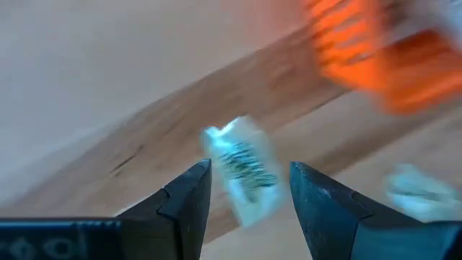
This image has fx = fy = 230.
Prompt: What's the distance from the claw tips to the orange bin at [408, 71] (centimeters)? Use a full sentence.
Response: The Euclidean distance from the gripper fingertips to the orange bin at [408, 71] is 8 centimeters.

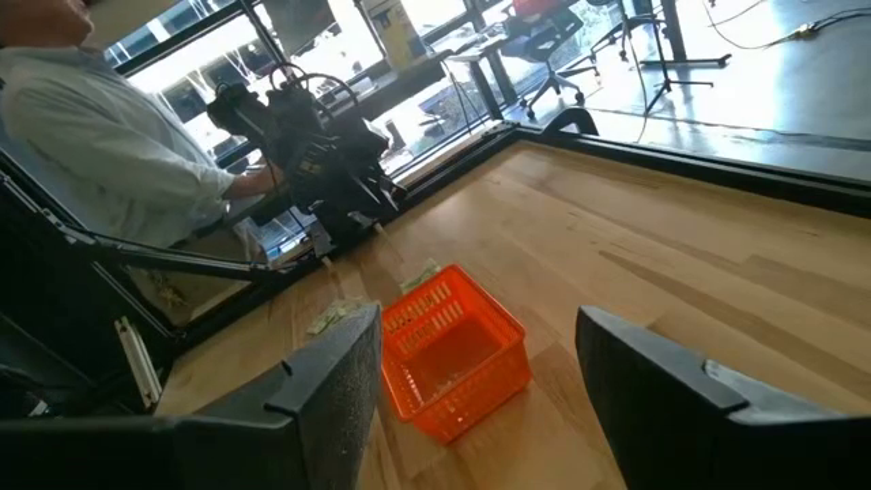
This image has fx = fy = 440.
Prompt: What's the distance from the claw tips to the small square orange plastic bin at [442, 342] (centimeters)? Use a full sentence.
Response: The Euclidean distance from the gripper fingertips to the small square orange plastic bin at [442, 342] is 35 centimeters.

